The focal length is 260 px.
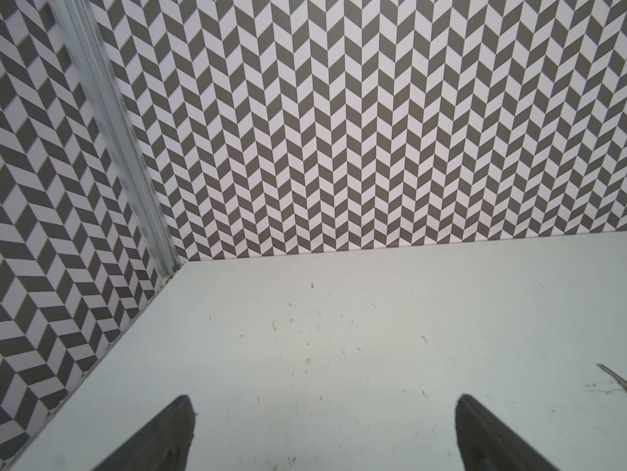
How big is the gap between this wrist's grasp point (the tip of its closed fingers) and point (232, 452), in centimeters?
16.8

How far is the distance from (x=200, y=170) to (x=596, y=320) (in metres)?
0.60

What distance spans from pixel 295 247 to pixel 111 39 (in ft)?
1.35

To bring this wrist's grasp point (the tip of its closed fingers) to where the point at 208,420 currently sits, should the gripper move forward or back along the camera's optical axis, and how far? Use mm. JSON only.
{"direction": "forward", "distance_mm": 137}

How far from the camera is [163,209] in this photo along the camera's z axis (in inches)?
20.58

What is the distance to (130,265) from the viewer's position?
1.483 ft

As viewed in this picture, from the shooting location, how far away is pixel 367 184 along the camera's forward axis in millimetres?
491

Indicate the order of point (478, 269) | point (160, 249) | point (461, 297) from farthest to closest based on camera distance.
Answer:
point (160, 249) → point (478, 269) → point (461, 297)

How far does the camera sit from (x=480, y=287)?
14.10 inches

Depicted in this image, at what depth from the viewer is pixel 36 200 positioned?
1.066ft

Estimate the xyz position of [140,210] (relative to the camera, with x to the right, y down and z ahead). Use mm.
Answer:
(-307, -37, 482)

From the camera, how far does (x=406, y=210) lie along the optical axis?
50.4 centimetres

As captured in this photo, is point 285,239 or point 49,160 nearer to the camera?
point 49,160

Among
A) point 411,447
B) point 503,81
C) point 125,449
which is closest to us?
point 125,449

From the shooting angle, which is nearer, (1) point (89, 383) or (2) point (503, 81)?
(1) point (89, 383)

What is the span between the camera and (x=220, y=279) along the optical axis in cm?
43.7

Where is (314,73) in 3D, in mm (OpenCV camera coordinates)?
(5, -233, 433)

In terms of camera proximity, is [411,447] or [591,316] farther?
[591,316]

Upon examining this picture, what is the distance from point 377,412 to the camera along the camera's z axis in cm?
21.9

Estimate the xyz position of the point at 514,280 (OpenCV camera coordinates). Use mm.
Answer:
(287, 59, 365)

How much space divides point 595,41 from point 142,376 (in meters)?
0.74

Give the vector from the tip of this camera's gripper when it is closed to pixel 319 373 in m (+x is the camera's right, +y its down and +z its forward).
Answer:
(0.004, 0.075, 0.172)

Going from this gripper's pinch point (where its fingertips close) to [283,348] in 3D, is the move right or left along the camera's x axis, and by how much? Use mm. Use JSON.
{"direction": "left", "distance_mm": 35}

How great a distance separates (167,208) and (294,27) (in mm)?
365

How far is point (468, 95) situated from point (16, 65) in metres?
0.59

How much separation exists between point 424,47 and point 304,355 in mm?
445

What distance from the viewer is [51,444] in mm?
224
